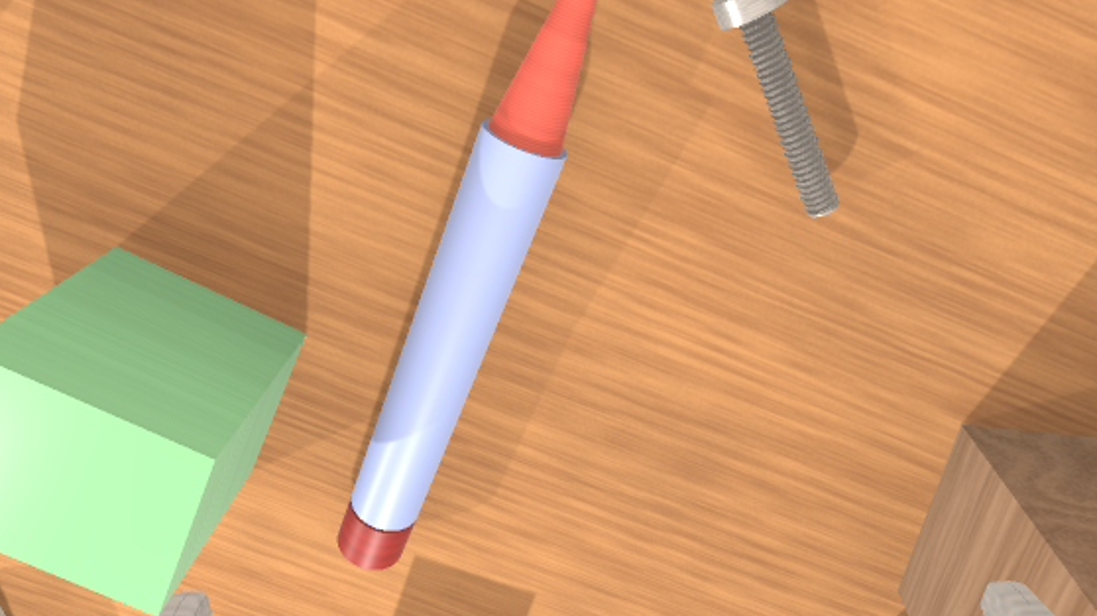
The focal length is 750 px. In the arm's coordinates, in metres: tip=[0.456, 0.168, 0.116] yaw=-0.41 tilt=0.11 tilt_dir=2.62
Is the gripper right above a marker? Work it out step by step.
Marker: at (472, 272)
Going straight down, the gripper lands at: (597, 332)
Offset right in the image ~ -0.024 m
Offset up in the image ~ 0.020 m
Image right, in the arm's axes = (cos(yaw), sin(yaw)) = (cos(-0.41), sin(-0.41)) = (0.917, -0.399)
Image up, in the arm's axes = (-sin(yaw), cos(yaw)) = (0.399, 0.917)
Move = offset right * image right + offset up * image up = -0.024 * (0.917, -0.399) + 0.020 * (0.399, 0.917) = (-0.014, 0.028) m
Goal = tip + move = (0.456, 0.168) + (-0.014, 0.028) = (0.442, 0.196) m
Distance to move = sqrt((-0.014)**2 + 0.028**2) = 0.031 m
Lined up (within 0.02 m)? 0.031 >= 0.02, so no
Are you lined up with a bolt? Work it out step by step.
Bolt: at (779, 81)
Going straight down, the gripper lands at: (597, 332)
Offset right in the image ~ 0.028 m
Offset up in the image ~ 0.053 m
Image right, in the arm's axes = (cos(yaw), sin(yaw)) = (cos(-0.41), sin(-0.41)) = (0.917, -0.399)
Image up, in the arm's axes = (-sin(yaw), cos(yaw)) = (0.399, 0.917)
Move = offset right * image right + offset up * image up = 0.028 * (0.917, -0.399) + 0.053 * (0.399, 0.917) = (0.047, 0.037) m
Goal = tip + move = (0.456, 0.168) + (0.047, 0.037) = (0.503, 0.205) m
Distance to move = sqrt(0.047**2 + 0.037**2) = 0.060 m
Lined up (within 0.02 m)? 0.060 >= 0.02, so no
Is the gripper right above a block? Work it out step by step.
Block: at (1044, 542)
Going straight down, the gripper lands at: (597, 332)
Offset right in the image ~ 0.077 m
Offset up in the image ~ -0.020 m
Image right, in the arm's axes = (cos(yaw), sin(yaw)) = (cos(-0.41), sin(-0.41)) = (0.917, -0.399)
Image up, in the arm's axes = (-sin(yaw), cos(yaw)) = (0.399, 0.917)
Move = offset right * image right + offset up * image up = 0.077 * (0.917, -0.399) + (-0.020) * (0.399, 0.917) = (0.063, -0.049) m
Goal = tip + move = (0.456, 0.168) + (0.063, -0.049) = (0.519, 0.119) m
Distance to move = sqrt(0.063**2 + (-0.049)**2) = 0.080 m
Lined up (within 0.02 m)? 0.080 >= 0.02, so no
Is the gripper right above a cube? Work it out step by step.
Cube: at (113, 426)
Going straight down, the gripper lands at: (597, 332)
Offset right in the image ~ -0.082 m
Offset up in the image ~ 0.003 m
Image right, in the arm's axes = (cos(yaw), sin(yaw)) = (cos(-0.41), sin(-0.41)) = (0.917, -0.399)
Image up, in the arm's axes = (-sin(yaw), cos(yaw)) = (0.399, 0.917)
Move = offset right * image right + offset up * image up = -0.082 * (0.917, -0.399) + 0.003 * (0.399, 0.917) = (-0.074, 0.035) m
Goal = tip + move = (0.456, 0.168) + (-0.074, 0.035) = (0.382, 0.203) m
Distance to move = sqrt((-0.074)**2 + 0.035**2) = 0.082 m
Lined up (within 0.02 m)? 0.082 >= 0.02, so no
